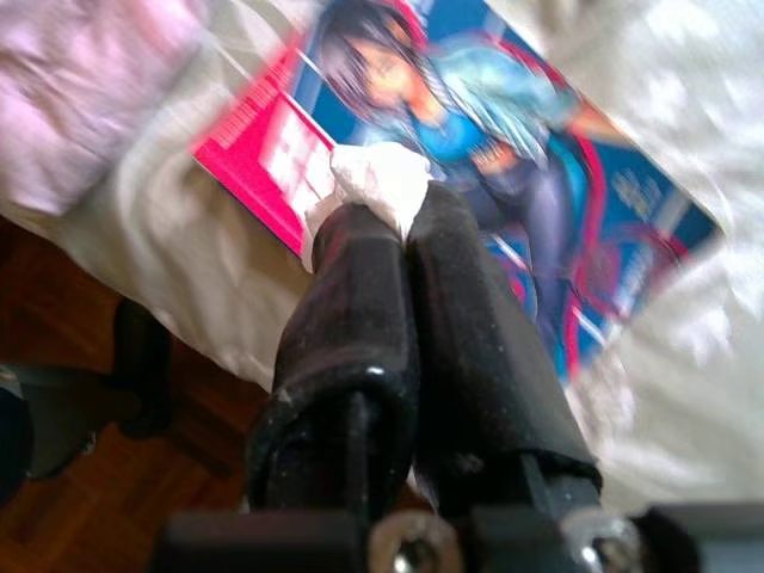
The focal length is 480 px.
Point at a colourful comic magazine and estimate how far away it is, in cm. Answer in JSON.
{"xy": [581, 221], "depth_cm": 22.8}
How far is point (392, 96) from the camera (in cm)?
22.3
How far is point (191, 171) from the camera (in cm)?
23.0
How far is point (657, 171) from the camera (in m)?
0.225
